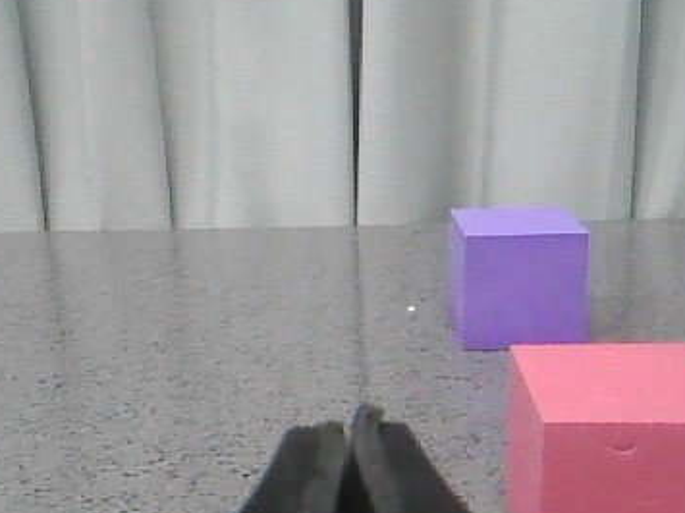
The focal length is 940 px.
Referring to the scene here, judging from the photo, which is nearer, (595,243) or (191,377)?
(191,377)

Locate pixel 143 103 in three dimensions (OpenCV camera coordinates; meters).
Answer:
(-0.147, -0.114, 0.705)

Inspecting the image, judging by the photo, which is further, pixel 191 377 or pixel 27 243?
pixel 27 243

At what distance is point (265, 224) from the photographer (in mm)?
738

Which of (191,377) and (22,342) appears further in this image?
(22,342)

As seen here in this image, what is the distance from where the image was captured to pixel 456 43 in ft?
2.33

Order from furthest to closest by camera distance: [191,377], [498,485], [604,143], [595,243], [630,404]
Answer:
[604,143] → [595,243] → [191,377] → [498,485] → [630,404]

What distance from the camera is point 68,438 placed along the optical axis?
396 mm

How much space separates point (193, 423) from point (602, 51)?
1.440ft

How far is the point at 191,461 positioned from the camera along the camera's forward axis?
37.2cm

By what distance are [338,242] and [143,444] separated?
324mm

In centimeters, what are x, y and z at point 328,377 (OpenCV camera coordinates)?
(-0.6, 5.7, 44.8)

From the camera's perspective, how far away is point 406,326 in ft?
1.68

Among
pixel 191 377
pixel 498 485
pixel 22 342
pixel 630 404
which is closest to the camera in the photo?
pixel 630 404

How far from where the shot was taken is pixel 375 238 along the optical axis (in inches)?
27.53

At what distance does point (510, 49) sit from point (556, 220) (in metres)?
0.25

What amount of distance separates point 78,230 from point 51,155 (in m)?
0.06

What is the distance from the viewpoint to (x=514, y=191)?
73.2 cm

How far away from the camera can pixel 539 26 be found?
69.0 cm

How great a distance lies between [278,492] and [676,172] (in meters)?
0.68

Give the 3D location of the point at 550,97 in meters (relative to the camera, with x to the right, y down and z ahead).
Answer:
(0.155, -0.118, 0.706)

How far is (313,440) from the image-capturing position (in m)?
0.11

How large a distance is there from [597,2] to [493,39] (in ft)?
0.25
